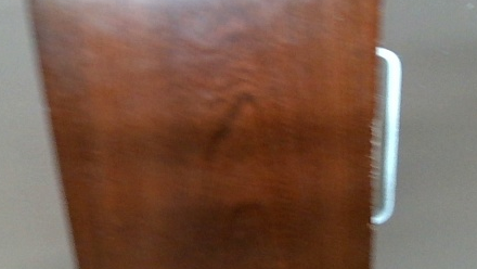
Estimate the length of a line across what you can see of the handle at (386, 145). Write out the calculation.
True size ≈ 22.7 cm
Endpoints: (384, 223), (389, 50)
Apparent size = sqrt((389 - 384)^2 + (223 - 50)^2) = 173 px
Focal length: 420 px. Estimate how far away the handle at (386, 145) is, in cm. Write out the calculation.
Depth = focal length * true size / apparent size = 420 * 22.7 / 173 = 55.1 cm
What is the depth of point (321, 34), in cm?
30.3
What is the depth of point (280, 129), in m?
0.326
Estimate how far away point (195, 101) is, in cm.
32.2
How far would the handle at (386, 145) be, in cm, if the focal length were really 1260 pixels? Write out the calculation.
Depth = focal length * true size / apparent size = 1260 * 22.7 / 173 = 165.3 cm
